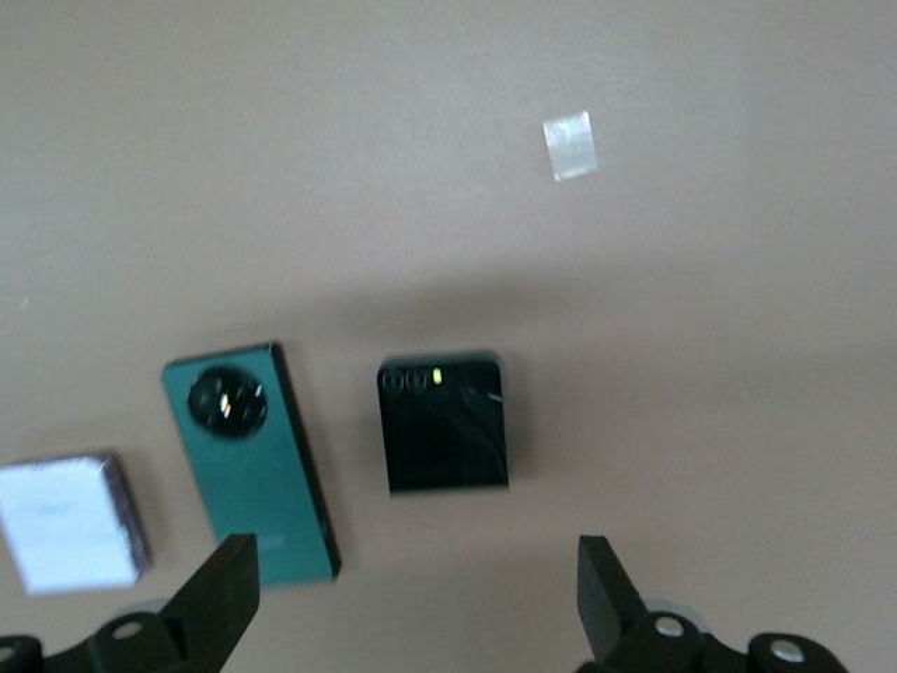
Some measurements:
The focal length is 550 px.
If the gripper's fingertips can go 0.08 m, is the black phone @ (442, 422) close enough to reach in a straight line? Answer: No
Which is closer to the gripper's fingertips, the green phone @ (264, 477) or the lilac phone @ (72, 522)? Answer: The green phone
